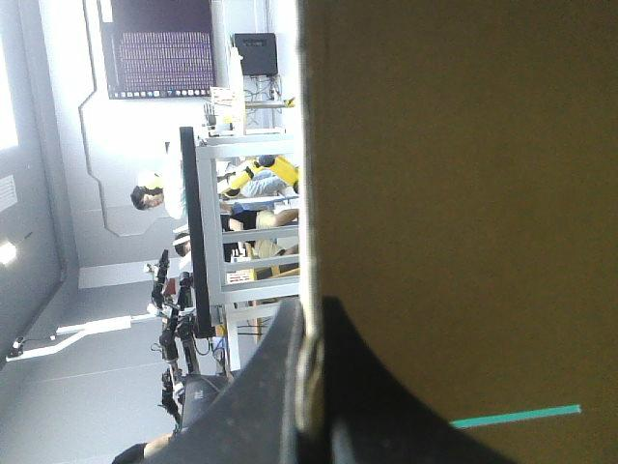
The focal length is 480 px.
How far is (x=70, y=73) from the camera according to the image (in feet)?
14.786

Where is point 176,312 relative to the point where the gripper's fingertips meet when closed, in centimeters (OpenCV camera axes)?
(-53.1, 39.8, 184.7)

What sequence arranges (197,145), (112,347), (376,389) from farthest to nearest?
(112,347) → (197,145) → (376,389)

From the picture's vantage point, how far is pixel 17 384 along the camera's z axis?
3845mm

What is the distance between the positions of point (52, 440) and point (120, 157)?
2.604 m

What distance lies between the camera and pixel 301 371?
8.6 cm

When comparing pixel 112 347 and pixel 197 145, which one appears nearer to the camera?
pixel 197 145

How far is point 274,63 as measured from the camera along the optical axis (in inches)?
171.75

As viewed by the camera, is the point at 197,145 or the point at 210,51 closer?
the point at 197,145

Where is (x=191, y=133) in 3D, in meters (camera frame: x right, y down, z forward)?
(-0.379, -0.248, 1.597)

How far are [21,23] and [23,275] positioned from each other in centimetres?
224.4

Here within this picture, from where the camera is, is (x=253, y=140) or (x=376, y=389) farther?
(x=253, y=140)

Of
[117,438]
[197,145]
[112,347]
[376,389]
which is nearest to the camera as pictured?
[376,389]

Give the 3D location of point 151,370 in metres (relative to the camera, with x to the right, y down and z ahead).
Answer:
(-1.276, 1.348, 3.986)

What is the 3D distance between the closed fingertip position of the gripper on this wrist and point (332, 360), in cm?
3.4

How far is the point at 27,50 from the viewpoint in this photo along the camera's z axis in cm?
436.8

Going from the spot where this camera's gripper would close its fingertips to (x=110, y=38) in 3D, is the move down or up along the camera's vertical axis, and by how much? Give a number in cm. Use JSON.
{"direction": "up", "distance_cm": 160.1}

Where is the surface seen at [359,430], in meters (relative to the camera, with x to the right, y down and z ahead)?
(0.007, 0.030, 0.065)

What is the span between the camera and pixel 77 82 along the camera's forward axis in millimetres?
4543

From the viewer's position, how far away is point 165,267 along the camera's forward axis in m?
2.321

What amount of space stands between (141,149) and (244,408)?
16.747ft

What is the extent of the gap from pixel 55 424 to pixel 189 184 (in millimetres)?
2832

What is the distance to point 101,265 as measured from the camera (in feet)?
17.051

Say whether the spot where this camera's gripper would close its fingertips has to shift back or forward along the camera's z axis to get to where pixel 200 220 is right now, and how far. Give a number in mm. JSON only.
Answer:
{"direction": "forward", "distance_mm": 1586}

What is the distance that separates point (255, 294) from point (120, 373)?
2.663 meters

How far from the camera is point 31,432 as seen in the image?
3418mm

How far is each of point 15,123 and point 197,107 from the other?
1.588 metres
